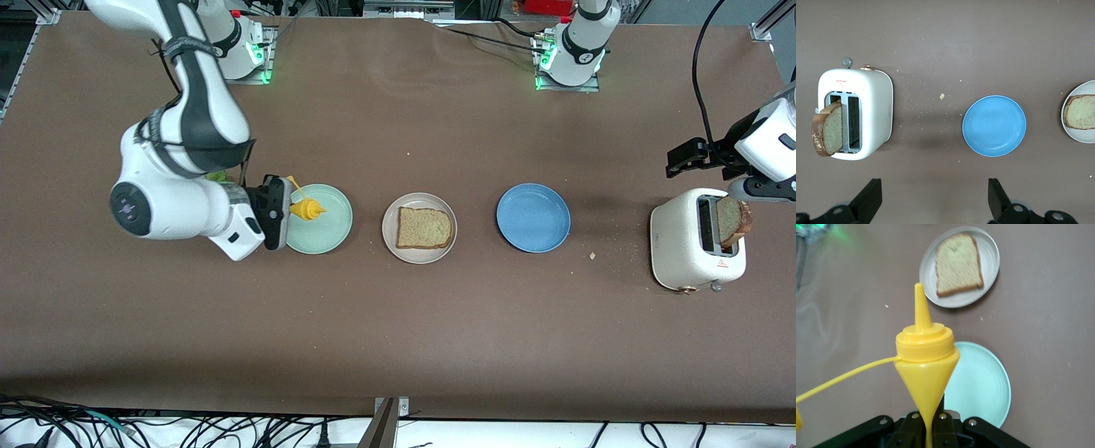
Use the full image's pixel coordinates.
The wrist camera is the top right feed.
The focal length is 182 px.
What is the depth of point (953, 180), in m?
0.627
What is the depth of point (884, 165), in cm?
62.1
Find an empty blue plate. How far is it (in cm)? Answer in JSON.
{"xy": [994, 125], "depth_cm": 57.9}
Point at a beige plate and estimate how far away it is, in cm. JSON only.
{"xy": [1076, 136], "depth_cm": 57.1}
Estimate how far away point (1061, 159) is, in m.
0.604
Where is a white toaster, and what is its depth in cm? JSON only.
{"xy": [875, 107], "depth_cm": 43.8}
